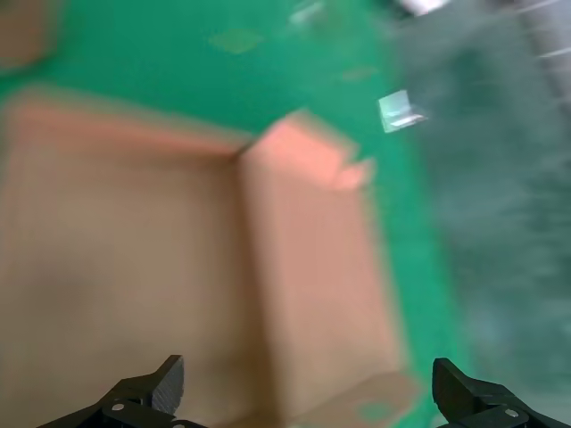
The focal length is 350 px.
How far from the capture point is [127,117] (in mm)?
310

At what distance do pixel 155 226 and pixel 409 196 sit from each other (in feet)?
1.39

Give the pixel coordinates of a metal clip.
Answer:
(401,110)

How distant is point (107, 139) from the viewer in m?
0.27

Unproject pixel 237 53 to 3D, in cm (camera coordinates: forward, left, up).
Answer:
(42.6, 6.1, 20.0)

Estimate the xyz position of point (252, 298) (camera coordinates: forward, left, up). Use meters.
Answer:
(0.326, 0.032, -0.076)

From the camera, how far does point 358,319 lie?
39.3 cm

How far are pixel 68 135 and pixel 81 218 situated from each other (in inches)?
2.57

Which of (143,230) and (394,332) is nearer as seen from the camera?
(143,230)

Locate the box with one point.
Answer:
(161, 250)

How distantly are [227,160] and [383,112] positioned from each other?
0.38m

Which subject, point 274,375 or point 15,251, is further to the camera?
point 274,375

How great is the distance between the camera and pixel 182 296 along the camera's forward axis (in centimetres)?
29.0

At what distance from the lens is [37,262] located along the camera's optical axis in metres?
0.23

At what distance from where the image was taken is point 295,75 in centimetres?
48.7

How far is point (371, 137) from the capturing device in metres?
0.56

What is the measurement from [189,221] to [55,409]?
16.3cm

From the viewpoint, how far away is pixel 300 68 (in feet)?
1.64

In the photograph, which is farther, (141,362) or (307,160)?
(307,160)
